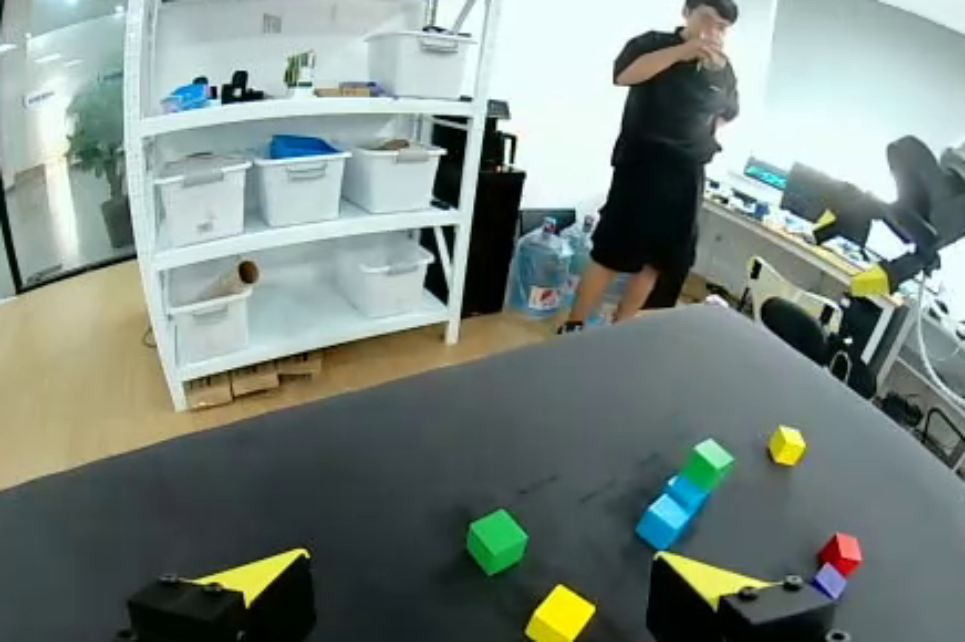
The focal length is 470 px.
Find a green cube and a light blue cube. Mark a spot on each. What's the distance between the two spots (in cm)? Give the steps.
Green cube: pixel (494, 539), depth ≈ 30.4 cm
Light blue cube: pixel (667, 516), depth ≈ 33.4 cm
Offset in the image plane ≈ 13.6 cm
Depth offset = 33.4 - 30.4 = 3.0 cm
Total distance = √(offset in the image plane² + depth offset²) = √(13.6² + 3.0²) = 13.9 cm
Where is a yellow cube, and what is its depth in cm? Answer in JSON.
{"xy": [558, 620], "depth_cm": 25.7}
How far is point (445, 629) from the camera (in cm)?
27.1
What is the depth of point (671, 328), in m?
0.69
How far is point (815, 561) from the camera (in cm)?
33.7
